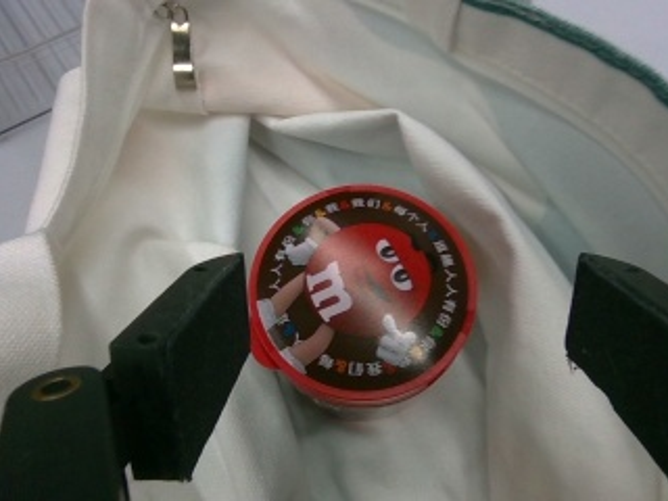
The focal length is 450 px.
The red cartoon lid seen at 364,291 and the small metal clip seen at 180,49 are 13.5 centimetres apart.
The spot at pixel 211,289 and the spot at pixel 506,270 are 9.1 centimetres apart.
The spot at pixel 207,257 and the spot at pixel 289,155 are 7.5 centimetres apart.
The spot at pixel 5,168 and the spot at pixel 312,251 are 19.5 centimetres apart.
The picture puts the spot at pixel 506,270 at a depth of 13.4 centimetres.
